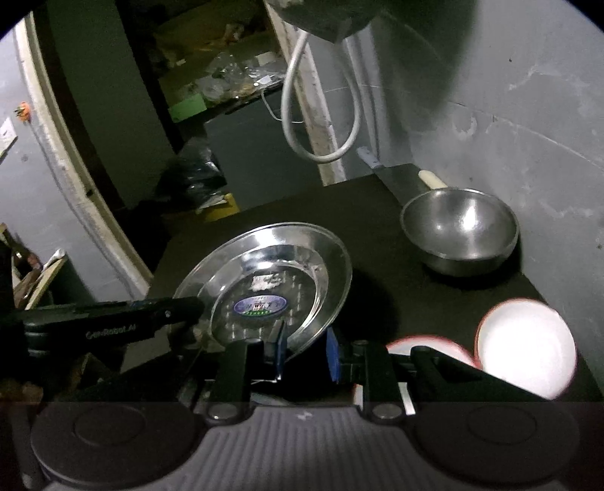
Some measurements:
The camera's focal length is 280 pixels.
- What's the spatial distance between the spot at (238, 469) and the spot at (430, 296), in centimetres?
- Estimated: 24.9 cm.
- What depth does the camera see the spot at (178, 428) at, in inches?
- Maybe 1.7 in.
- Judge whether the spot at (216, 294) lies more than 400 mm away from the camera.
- No
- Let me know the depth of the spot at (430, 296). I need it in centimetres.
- About 24.5 cm from the camera.
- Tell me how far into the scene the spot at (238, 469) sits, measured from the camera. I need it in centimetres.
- Maybe 3.6 cm.
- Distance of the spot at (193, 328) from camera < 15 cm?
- No
